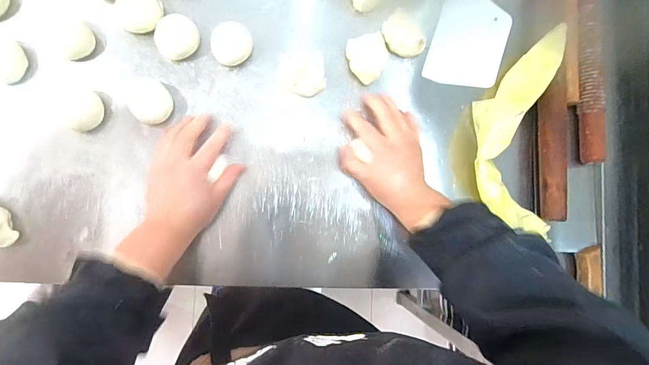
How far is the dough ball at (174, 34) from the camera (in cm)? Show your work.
Edges: (176, 13), (176, 62)
Real size ≈ 6.0 cm
Size in the image = 62 - 13 = 49 px
Focal length ≈ 360 px
Distance = focal length × real size / size in the image = 360 × 6.0 / 49 = 44.1 cm
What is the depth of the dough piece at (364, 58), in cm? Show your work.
Edges: (353, 37), (369, 85)
Real size ≈ 6.6 cm
Size in the image = √((369 - 353)² + (85 - 37)²) = 51 px
Distance = focal length × real size / size in the image = 360 × 6.6 / 51 = 46.6 cm
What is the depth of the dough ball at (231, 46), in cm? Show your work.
Edges: (231, 20), (231, 67)
Real size ≈ 5.8 cm
Size in the image = 67 - 20 = 47 px
Distance = focal length × real size / size in the image = 360 × 5.8 / 47 = 44.4 cm
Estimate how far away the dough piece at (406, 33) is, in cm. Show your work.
Edges: (387, 18), (419, 54)
Real size ≈ 6.6 cm
Size in the image = √((419 - 387)² + (54 - 18)²) = 48 px
Distance = focal length × real size / size in the image = 360 × 6.6 / 48 = 49.5 cm
